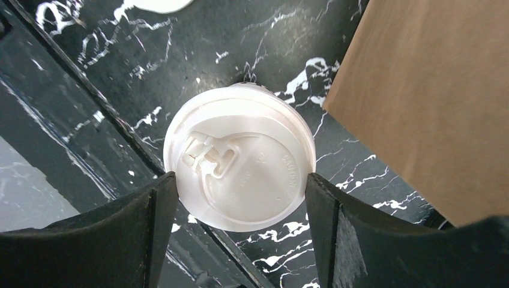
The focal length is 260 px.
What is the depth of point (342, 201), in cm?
9.6
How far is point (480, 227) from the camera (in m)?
0.039
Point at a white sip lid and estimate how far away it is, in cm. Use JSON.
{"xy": [239, 156], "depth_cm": 14.4}
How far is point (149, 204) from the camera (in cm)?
10.2
